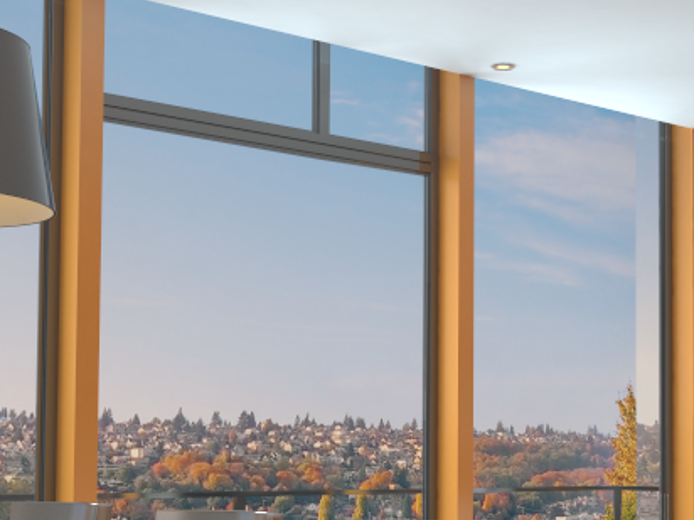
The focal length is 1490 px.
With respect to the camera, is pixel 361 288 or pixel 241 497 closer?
pixel 241 497

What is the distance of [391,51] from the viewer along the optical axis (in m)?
7.68

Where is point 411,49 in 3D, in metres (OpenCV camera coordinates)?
(0.33, -1.06, 7.64)

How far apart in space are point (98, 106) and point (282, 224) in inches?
47.2

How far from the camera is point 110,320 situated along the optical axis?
688 centimetres

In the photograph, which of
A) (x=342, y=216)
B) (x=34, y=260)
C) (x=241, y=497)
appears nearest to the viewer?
(x=34, y=260)

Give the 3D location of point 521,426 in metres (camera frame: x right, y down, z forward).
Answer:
(0.99, 0.95, 8.40)

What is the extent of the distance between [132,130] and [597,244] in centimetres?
315

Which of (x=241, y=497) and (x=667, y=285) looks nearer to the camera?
(x=241, y=497)

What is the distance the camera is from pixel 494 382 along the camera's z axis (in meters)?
8.30

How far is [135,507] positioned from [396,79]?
2.72 meters

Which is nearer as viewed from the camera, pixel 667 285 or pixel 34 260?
pixel 34 260

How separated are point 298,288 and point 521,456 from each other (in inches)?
69.7

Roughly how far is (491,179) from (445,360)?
113 cm

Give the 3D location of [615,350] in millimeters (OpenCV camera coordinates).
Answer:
(1625, 547, 8939)

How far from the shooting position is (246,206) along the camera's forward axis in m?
7.40

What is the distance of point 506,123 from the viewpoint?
8.54 meters

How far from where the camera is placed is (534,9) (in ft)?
22.7

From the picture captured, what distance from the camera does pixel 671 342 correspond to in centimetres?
922

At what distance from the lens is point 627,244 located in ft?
29.8

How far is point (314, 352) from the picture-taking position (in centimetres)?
756

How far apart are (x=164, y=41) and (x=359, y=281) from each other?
5.14 ft

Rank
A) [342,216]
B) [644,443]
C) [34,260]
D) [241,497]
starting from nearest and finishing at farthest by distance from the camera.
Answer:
[34,260] < [241,497] < [342,216] < [644,443]
